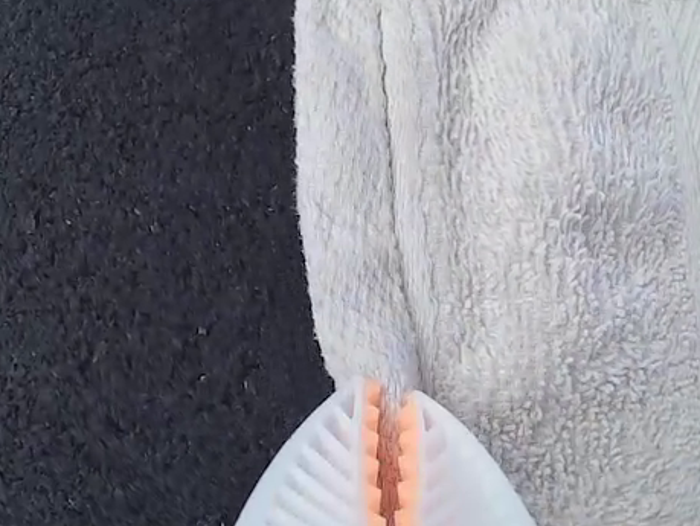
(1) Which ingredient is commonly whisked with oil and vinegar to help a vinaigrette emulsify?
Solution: Mustard
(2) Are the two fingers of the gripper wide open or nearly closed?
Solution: Nearly closed
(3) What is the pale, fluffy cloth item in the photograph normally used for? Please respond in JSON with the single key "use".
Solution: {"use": "drying"}
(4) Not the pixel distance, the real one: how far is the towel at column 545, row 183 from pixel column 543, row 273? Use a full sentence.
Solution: Taking depth into account, the towel at column 545, row 183 and pixel column 543, row 273 are 0.5 inches apart.
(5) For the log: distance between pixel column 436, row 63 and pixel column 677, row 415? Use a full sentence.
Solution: A string stretched from pixel column 436, row 63 to pixel column 677, row 415 would measure 2.6 inches.
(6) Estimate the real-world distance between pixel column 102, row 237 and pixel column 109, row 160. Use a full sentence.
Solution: The distance from pixel column 102, row 237 to pixel column 109, row 160 is 0.4 inches.
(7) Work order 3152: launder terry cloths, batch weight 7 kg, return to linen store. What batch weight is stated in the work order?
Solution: 7 kg
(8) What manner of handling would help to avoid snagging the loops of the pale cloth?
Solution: Lift it gently, without dragging
